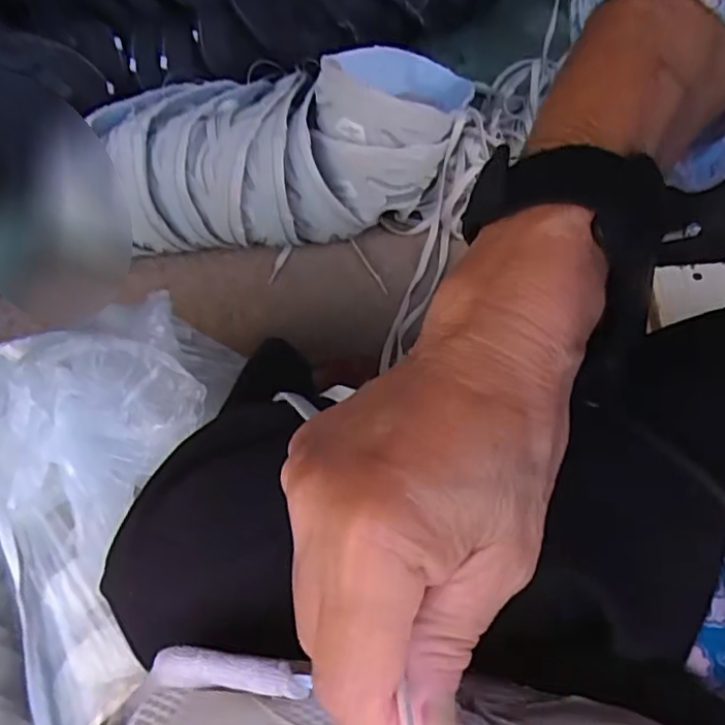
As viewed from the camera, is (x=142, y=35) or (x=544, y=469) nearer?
(x=544, y=469)

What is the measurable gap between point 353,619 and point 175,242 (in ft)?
1.80

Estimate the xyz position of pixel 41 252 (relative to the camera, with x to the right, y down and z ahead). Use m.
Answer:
(-0.325, -0.112, 0.670)

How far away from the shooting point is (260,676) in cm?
20.0

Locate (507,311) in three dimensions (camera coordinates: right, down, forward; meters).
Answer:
(0.041, -0.015, 0.188)

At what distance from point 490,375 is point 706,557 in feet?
0.42

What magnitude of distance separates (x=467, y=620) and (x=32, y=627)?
0.35 metres

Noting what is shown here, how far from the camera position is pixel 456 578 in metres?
0.17

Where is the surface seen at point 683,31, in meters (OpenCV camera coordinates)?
(0.101, -0.104, 0.208)

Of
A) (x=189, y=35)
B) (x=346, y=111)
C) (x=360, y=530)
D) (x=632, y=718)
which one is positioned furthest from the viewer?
(x=189, y=35)

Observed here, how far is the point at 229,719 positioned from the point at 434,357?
0.13 m

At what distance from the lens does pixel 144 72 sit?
685 millimetres

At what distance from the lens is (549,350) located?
183 mm

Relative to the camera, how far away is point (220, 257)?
0.69m

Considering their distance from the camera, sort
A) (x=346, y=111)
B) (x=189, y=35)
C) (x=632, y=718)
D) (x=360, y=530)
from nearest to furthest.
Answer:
1. (x=360, y=530)
2. (x=632, y=718)
3. (x=346, y=111)
4. (x=189, y=35)

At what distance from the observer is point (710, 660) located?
0.816ft

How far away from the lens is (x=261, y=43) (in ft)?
2.19

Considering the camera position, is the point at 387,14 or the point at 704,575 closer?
the point at 704,575

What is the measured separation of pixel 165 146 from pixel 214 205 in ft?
0.22

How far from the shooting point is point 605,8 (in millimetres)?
224

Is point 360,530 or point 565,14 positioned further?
point 565,14

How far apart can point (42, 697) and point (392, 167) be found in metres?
0.48

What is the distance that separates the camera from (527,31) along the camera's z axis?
76.6 centimetres
